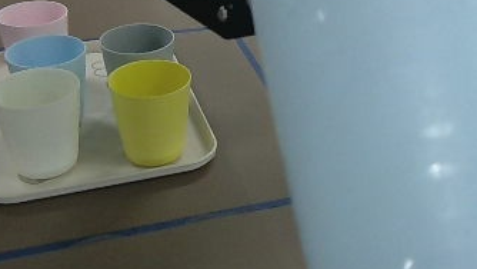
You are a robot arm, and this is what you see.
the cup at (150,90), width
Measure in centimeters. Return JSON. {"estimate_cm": 6.7}
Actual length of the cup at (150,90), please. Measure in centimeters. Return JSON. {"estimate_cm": 10.3}
